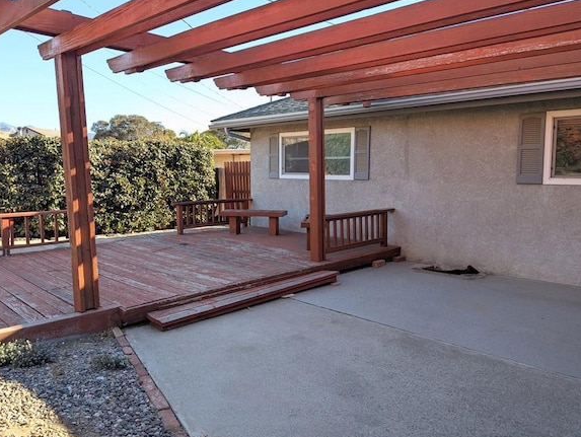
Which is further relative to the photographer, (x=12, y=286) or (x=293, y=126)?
(x=293, y=126)

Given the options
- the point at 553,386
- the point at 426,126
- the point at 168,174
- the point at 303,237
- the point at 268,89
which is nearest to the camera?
the point at 553,386

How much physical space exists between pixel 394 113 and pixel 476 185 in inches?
63.2

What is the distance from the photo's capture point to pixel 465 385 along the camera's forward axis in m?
2.82

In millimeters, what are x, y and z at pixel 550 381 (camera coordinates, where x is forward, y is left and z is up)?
(2876, -1761, -1106)

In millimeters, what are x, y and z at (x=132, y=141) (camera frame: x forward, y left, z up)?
(9350, 3614, 1763)

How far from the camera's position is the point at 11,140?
7841 mm

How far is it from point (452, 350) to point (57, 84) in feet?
13.2

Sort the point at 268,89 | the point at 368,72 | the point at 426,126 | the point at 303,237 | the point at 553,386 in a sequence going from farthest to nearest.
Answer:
the point at 303,237
the point at 426,126
the point at 268,89
the point at 368,72
the point at 553,386

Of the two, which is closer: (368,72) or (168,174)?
(368,72)

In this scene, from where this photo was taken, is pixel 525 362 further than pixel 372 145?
No

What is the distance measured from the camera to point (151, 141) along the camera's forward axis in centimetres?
949

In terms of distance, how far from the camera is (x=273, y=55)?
12.4 feet

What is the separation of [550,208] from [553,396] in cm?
336

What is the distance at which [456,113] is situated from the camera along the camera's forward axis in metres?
6.00

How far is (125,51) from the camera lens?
3.89 m

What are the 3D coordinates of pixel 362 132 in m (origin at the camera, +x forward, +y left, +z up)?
(7.13, -1.24, 1.49)

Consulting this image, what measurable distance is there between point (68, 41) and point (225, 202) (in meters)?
5.79

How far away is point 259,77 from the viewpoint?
4.60 meters

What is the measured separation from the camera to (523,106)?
5417mm

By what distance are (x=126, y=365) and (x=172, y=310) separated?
3.21 feet

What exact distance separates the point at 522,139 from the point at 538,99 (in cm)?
54

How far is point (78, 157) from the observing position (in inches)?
142
